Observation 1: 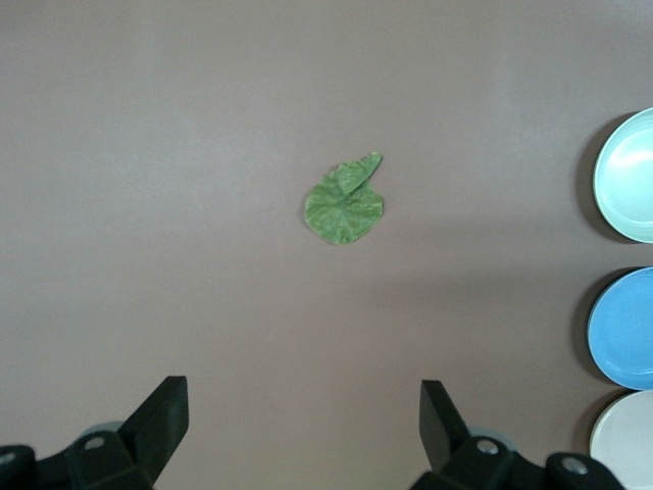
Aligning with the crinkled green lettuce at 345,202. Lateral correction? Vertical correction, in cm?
3.3 centimeters right and 9.4 centimeters up to line up with the crinkled green lettuce at 345,202.
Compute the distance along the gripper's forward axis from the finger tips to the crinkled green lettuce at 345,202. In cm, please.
43.3 centimeters along the approach axis.
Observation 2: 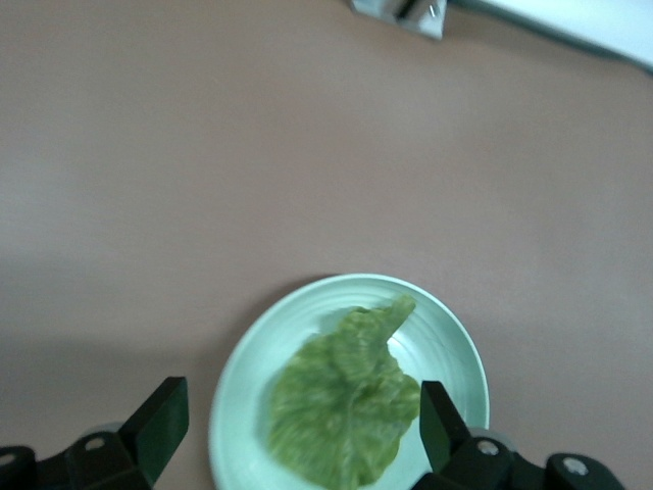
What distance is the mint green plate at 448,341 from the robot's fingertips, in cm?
The mint green plate at 448,341 is 15.7 centimeters away.
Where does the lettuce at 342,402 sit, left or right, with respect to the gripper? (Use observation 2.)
My answer: right.
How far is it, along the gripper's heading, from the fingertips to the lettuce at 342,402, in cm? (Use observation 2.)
Around 9.8 centimeters to go.
